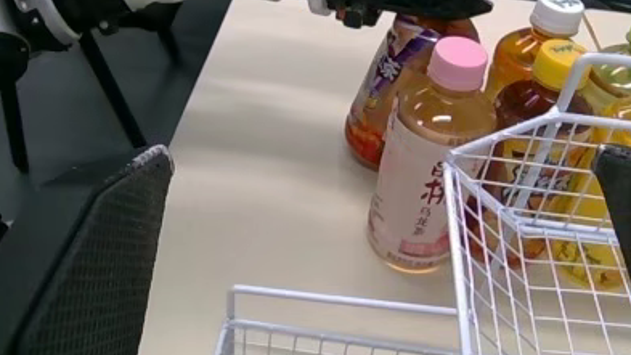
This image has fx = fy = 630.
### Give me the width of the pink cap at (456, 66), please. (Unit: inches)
1.2

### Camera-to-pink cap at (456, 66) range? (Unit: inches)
13.6

